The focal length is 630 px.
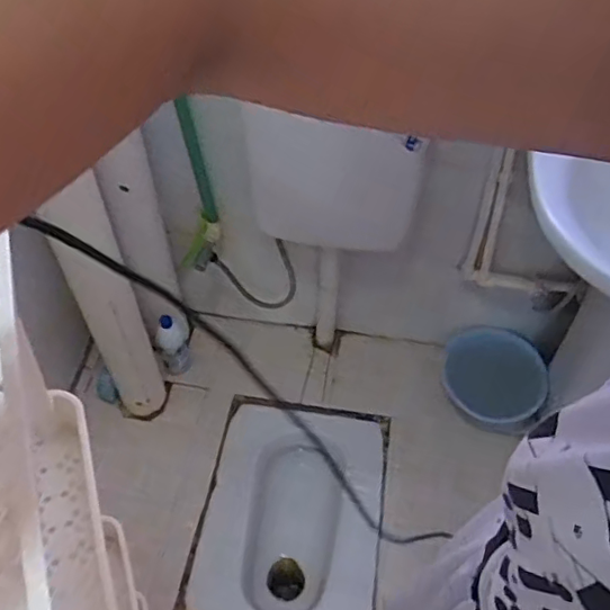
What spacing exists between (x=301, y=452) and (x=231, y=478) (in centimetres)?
18.8

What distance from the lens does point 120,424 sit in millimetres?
1495

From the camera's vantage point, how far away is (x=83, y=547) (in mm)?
553

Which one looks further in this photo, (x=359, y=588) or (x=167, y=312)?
(x=167, y=312)

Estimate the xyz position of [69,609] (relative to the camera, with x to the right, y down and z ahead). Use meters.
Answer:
(-0.198, 0.256, 0.533)

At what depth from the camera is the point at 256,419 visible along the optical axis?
5.229ft

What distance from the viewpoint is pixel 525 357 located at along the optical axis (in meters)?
1.517

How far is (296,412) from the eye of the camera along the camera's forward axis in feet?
5.203

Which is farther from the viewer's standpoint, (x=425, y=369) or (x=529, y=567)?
(x=425, y=369)

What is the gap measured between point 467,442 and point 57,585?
113.1 cm

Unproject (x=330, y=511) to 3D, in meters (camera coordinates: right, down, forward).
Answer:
(0.063, 0.517, 1.576)

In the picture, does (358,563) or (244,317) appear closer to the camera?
(358,563)

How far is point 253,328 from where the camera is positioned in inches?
65.43

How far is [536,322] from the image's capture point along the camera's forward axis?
4.842ft

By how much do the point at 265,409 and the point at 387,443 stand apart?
0.319 metres

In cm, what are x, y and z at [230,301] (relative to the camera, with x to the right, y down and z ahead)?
(-19.5, -1.0, 164.1)

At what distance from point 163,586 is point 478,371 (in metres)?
0.859

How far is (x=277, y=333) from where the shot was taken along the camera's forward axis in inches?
65.75

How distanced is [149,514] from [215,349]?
42.5 centimetres

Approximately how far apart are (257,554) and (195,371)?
1.518ft

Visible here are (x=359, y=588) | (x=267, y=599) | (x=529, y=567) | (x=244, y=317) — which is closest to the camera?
(x=529, y=567)

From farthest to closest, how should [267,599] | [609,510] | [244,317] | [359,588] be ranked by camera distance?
1. [244,317]
2. [267,599]
3. [359,588]
4. [609,510]

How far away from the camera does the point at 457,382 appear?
4.954 feet
